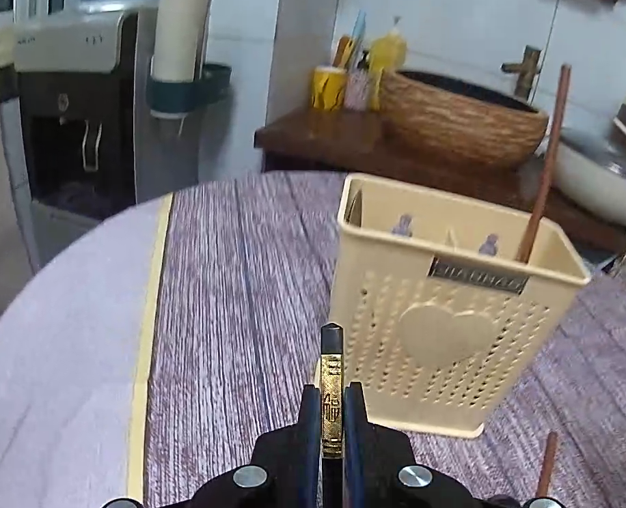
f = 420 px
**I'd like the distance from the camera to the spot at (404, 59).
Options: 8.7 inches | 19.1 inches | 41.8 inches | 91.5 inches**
41.8 inches

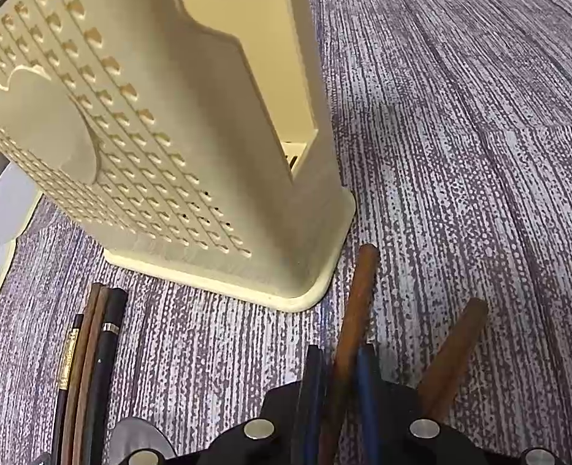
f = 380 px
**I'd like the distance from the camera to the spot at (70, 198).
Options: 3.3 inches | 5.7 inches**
5.7 inches

